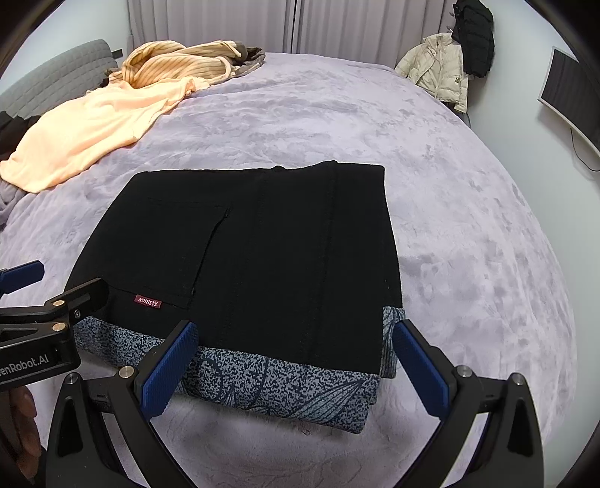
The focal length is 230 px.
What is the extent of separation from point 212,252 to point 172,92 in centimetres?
59.8

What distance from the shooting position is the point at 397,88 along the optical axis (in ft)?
2.117

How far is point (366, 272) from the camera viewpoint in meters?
0.135

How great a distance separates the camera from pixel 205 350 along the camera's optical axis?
11.1 cm

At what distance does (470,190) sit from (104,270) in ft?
1.576

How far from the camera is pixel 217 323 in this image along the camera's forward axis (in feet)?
0.400

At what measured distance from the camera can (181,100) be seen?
457 mm

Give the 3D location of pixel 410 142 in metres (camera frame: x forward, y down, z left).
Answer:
(0.351, -0.210, -0.216)

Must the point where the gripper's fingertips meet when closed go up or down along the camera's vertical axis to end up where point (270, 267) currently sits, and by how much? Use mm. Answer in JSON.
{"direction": "up", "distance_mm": 29}

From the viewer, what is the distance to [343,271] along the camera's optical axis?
0.442 feet

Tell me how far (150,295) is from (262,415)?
113mm

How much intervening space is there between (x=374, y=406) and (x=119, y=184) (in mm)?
423

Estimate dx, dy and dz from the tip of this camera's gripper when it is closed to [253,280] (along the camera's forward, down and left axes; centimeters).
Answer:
(0.6, -2.2, 2.5)

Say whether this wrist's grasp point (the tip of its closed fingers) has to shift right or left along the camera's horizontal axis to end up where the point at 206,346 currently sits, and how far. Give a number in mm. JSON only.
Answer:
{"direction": "left", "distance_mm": 50}

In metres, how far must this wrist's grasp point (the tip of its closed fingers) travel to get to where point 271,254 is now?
0.043

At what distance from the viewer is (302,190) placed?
17.0 cm

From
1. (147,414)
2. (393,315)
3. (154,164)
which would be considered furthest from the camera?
(154,164)

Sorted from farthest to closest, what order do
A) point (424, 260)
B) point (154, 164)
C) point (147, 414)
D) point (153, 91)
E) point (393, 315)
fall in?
1. point (153, 91)
2. point (154, 164)
3. point (424, 260)
4. point (393, 315)
5. point (147, 414)

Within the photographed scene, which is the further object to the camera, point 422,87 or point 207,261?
point 422,87

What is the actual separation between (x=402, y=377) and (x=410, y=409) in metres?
0.028

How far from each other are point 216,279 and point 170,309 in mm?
36

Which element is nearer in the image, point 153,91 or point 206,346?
point 206,346

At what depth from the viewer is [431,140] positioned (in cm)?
36.7

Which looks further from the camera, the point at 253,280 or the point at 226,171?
the point at 226,171

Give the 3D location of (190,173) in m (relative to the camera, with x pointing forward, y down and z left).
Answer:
(0.202, -0.081, 0.102)

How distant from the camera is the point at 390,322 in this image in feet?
0.416

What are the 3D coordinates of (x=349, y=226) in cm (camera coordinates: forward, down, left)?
(15.0, -1.9, -3.7)
